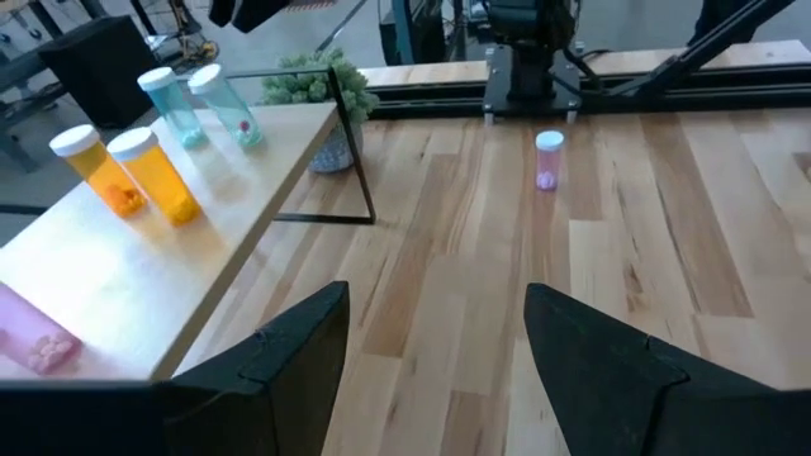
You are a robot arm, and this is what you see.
Identify the yellow medicine bottle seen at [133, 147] and give its position relative to the camera as x, y, z in inches, using the axes x right, y down, z forward. -> (-6.3, -1.9, 9.3)
